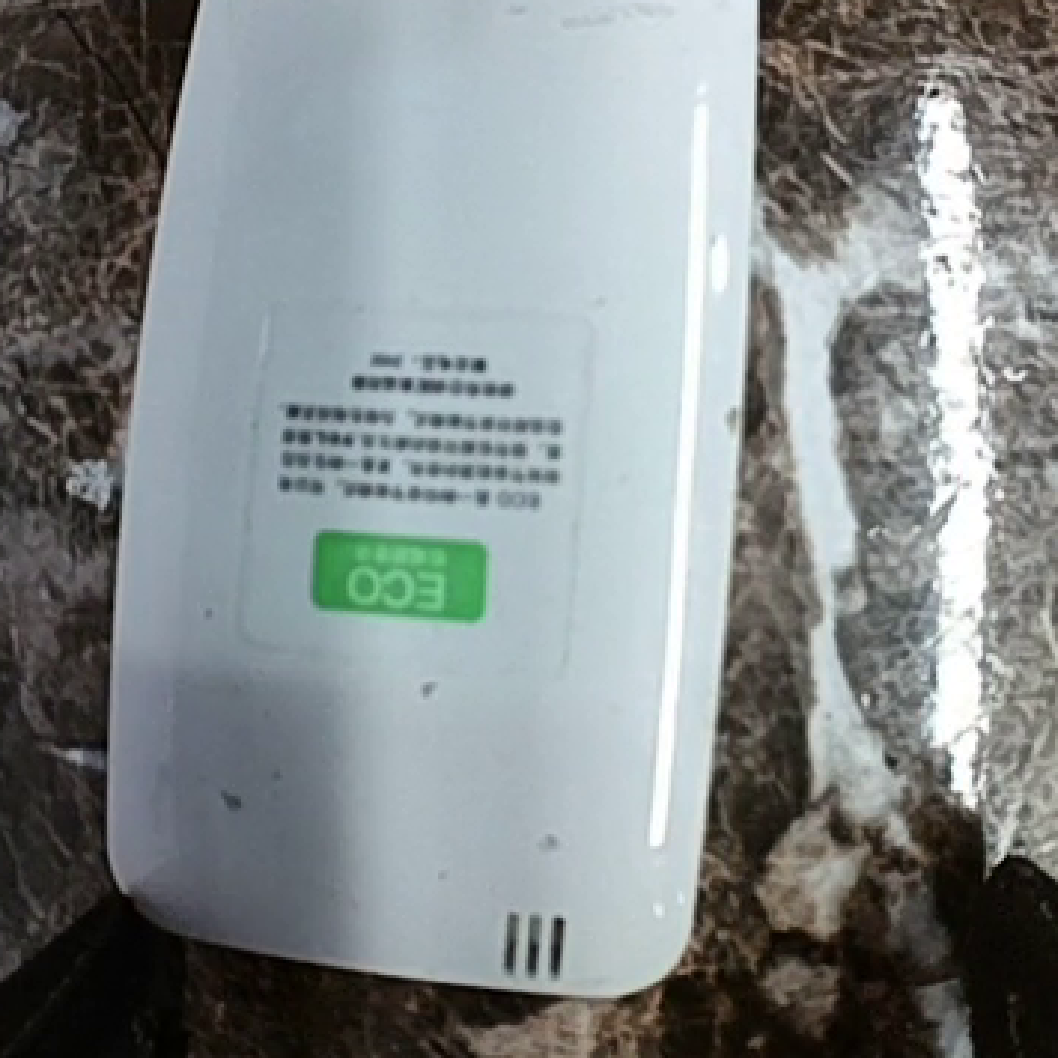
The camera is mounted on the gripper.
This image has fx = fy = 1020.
The maximum extent of the small green sticker at x=365, y=570 is roughly 0.015 m.
